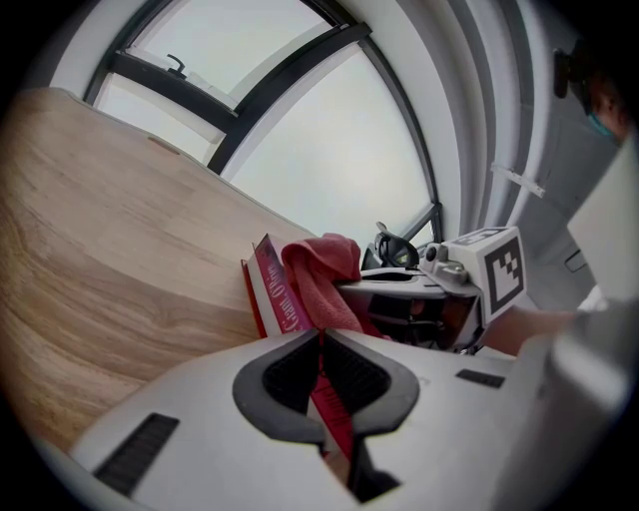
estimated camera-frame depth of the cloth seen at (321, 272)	14 centimeters.
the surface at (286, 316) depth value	13 centimeters.
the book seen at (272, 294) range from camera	14 centimeters.
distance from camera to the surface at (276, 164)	76 centimeters.
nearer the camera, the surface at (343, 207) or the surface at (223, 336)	The surface at (223, 336).
